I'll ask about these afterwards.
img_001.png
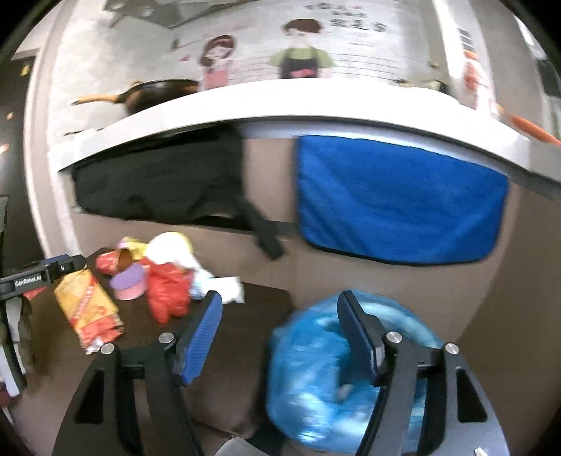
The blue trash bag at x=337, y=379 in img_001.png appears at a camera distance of 20 centimeters.
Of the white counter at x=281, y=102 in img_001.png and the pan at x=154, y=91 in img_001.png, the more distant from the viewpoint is the pan.
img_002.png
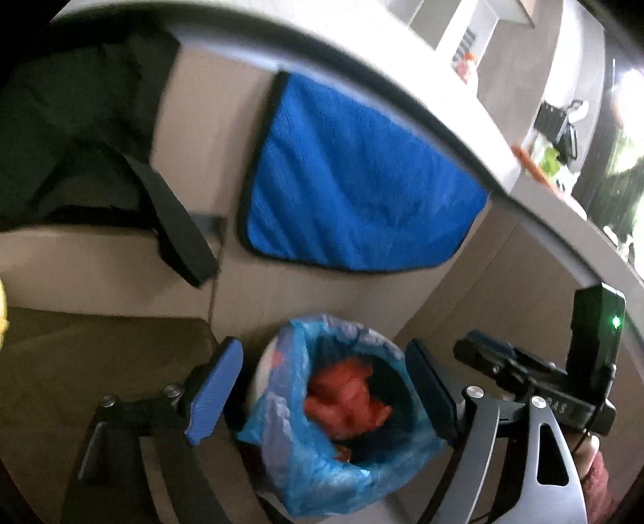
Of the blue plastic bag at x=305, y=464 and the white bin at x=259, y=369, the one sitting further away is the white bin.
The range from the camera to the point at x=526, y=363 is 17 centimeters.
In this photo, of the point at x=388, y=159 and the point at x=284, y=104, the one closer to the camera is the point at x=284, y=104.
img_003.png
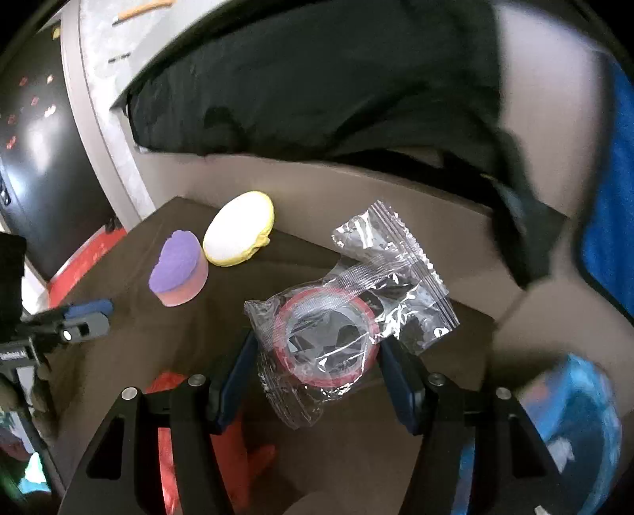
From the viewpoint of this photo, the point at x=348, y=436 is 15 centimeters away.
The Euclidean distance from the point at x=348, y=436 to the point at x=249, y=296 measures 17 centimeters.
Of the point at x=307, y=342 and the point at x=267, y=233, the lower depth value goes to the point at x=307, y=342.
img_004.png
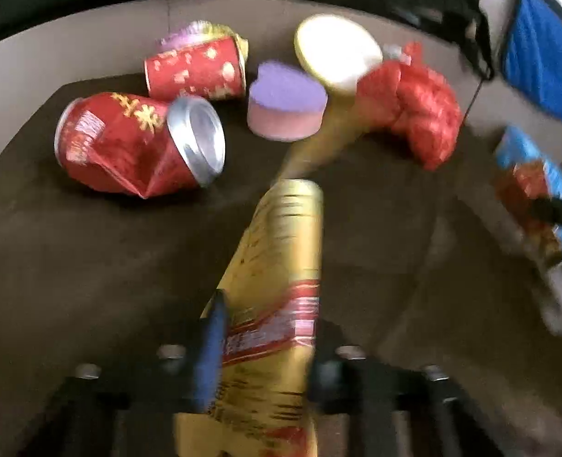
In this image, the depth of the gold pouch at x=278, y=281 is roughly 10 centimeters.
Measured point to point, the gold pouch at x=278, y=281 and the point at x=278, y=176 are 11 centimeters apart.
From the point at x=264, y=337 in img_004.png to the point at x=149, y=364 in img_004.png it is 4 centimeters.
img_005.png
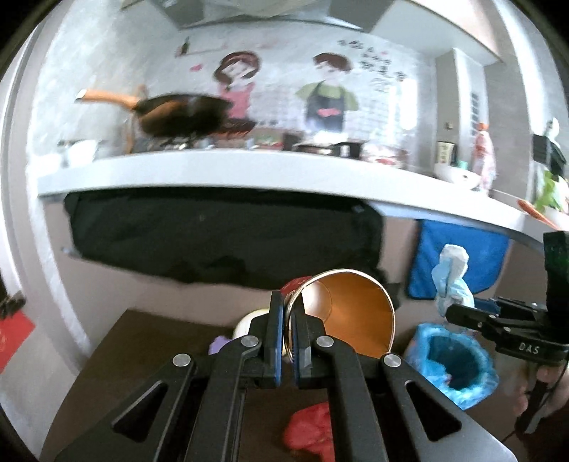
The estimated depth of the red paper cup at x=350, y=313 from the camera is 13 centimeters.
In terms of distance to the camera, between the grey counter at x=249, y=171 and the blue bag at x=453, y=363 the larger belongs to the blue bag.
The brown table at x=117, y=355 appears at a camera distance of 28 centimeters.
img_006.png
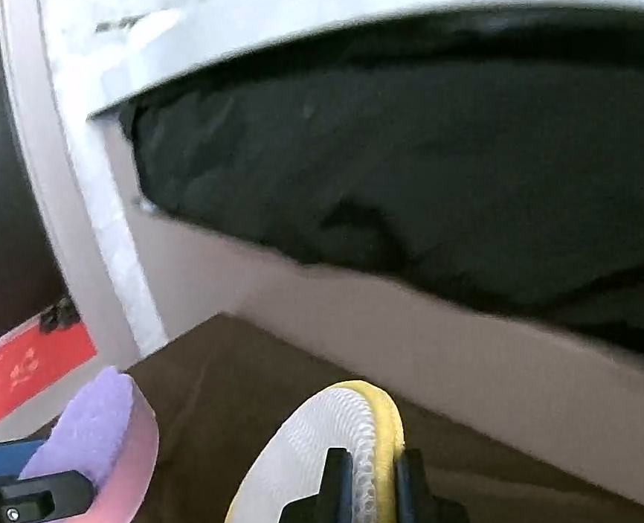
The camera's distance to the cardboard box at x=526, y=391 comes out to 27 centimeters.
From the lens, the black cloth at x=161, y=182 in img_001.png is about 35 centimeters away.
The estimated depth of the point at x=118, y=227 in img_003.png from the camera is 143 centimeters.
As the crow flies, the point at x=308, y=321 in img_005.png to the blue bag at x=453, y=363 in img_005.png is 56 centimeters.
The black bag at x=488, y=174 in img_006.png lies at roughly 23 centimeters from the camera.
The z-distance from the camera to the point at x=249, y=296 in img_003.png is 25 centimeters.
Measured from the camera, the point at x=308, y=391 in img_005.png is 29 centimeters away.
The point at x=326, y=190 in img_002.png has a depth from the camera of 20 centimeters.
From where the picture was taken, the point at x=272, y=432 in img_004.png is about 7 centimeters away.
